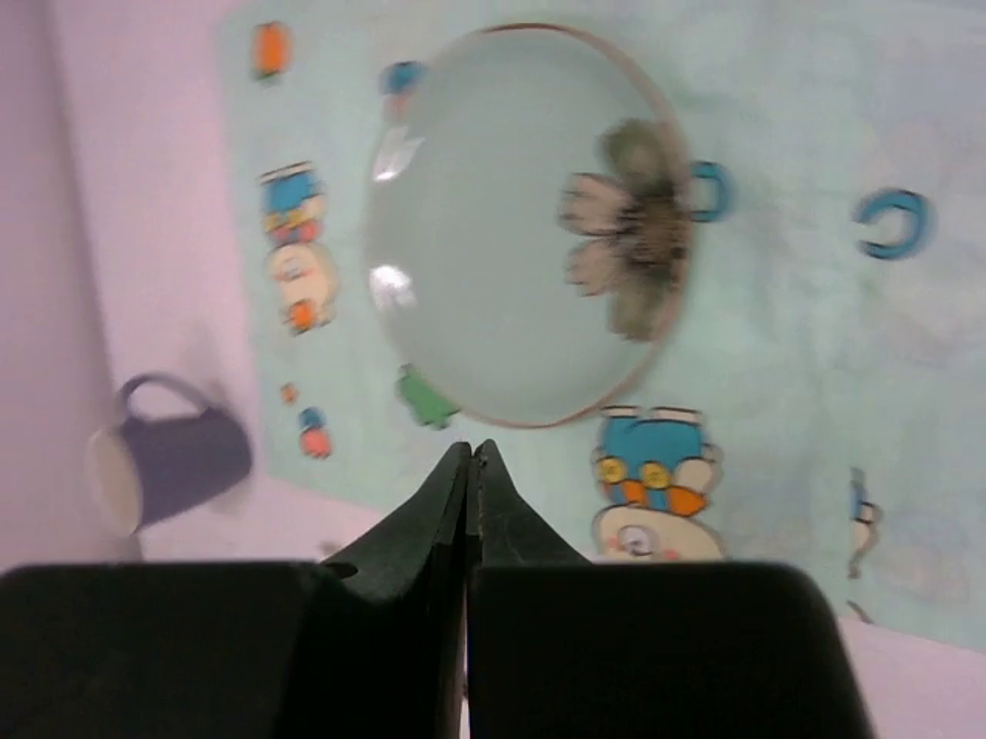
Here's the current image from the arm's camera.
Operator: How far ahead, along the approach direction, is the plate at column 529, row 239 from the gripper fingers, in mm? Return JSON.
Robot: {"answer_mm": 178}
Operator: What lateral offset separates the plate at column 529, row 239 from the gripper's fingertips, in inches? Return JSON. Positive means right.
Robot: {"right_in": 0.9}
